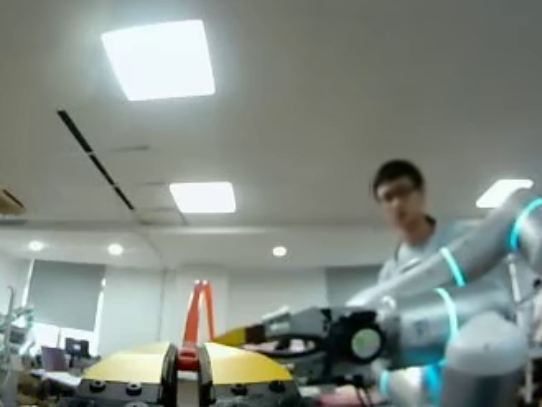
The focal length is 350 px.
Query: Estimate depth: the spot at column 440, row 81.
(a) 15.3 feet
(b) 7.0 feet
(c) 10.4 feet
Result: b
Query: I'd like the distance from the camera to the spot at column 119, row 338.
(a) 16.1 feet
(b) 27.5 feet
(c) 9.4 feet
(d) 47.2 feet
Result: a
Query: Determine whether the spot at column 238, row 177 or the spot at column 96, row 254 is closer to the camera.
(a) the spot at column 238, row 177
(b) the spot at column 96, row 254
Result: a
Query: What's the camera's distance to the spot at column 439, row 126?
(a) 5.9 feet
(b) 8.5 feet
Result: b
Query: Estimate how far from the lens the spot at column 157, row 154 is.
(a) 15.0 feet
(b) 9.1 feet
Result: b
Query: What's the camera's distance to the spot at column 331, row 134?
(a) 4.4 feet
(b) 8.8 feet
Result: b
Query: What's the 3D distance the spot at column 440, row 81 to the spot at column 331, row 134?
(a) 5.5 feet
(b) 9.6 feet
(c) 3.1 feet
Result: c
Query: Compute the norm of the vector from the spot at column 439, row 126 to the spot at column 96, row 254.
(a) 27.2 feet
(b) 9.1 feet
(c) 15.8 feet
Result: c
